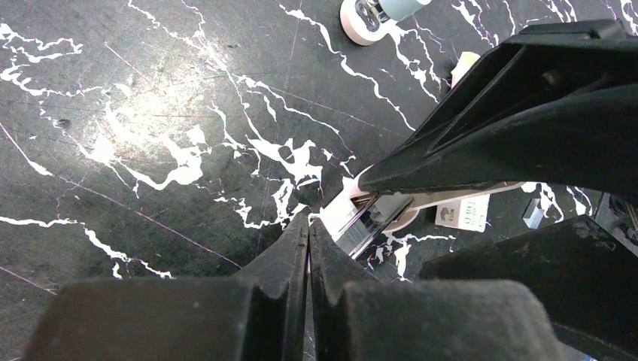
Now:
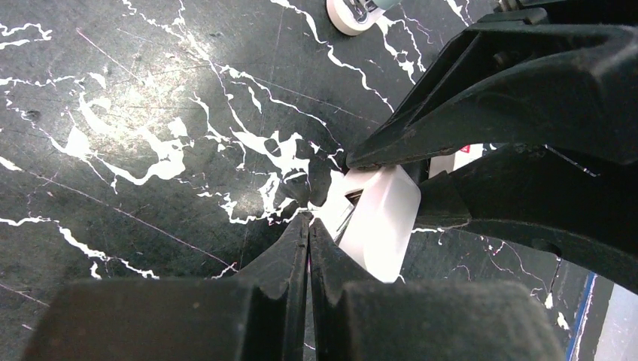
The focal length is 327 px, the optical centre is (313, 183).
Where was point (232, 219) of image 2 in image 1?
[246, 224]
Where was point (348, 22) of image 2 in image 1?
[361, 33]
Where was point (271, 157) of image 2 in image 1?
[285, 164]
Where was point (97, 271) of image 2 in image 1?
[118, 272]
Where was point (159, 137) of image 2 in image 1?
[178, 144]
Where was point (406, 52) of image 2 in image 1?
[418, 61]
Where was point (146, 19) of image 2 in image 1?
[168, 32]
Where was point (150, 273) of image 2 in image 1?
[167, 274]
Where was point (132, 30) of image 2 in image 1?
[155, 43]
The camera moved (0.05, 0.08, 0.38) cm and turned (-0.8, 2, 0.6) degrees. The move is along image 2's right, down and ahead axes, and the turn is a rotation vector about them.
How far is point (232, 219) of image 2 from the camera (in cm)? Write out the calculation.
Same point in image 1: (246, 224)
Lens distortion: small
With the camera's turn undone = (246, 224) rotated by (0.8, -2, -0.6) degrees = (235, 220)
Disparity in x = 235 - 232 = 3 px, too small to triangulate
Depth ≈ 14.1 cm
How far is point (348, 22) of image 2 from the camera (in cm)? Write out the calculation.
Same point in image 1: (361, 33)
Lens distortion: small
With the camera's turn undone = (361, 33) rotated by (0.8, -2, -0.6) degrees = (348, 28)
Disparity in y = 28 - 22 = 6 px, too small to triangulate
Depth ≈ 16.2 cm
